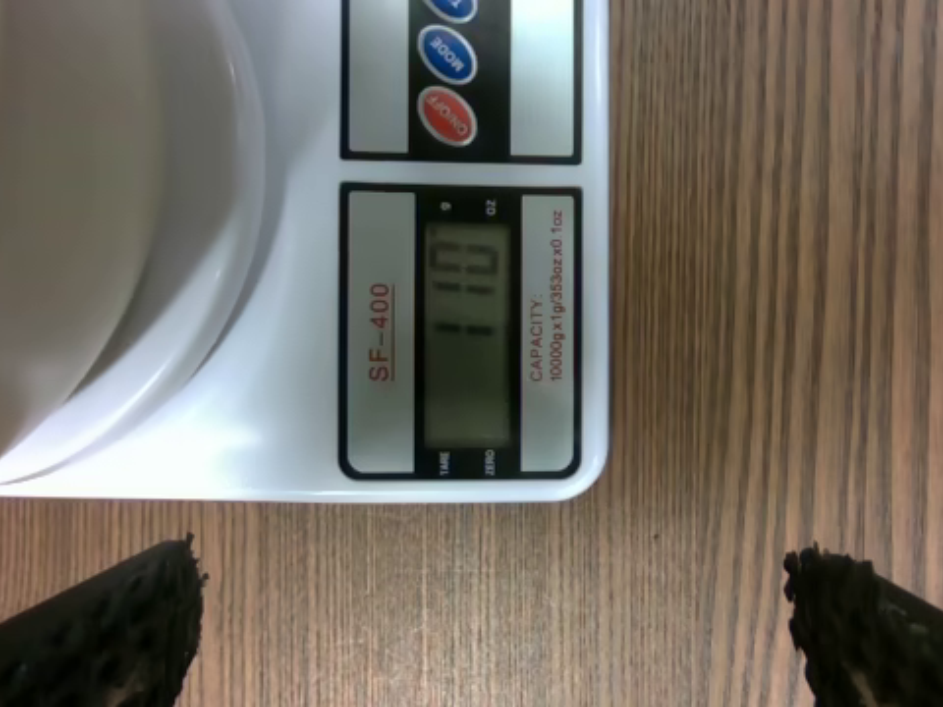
(1) What's the end-to-end length of the display?
Options: 0.084 m | 0.051 m
Solution: 0.051 m
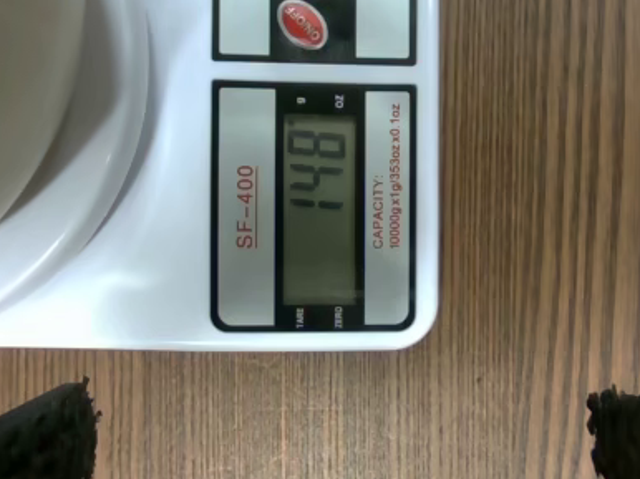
(2) What's the end-to-end length of the grey display?
Options: 0.051 m | 0.095 m | 0.177 m | 0.328 m
Solution: 0.051 m
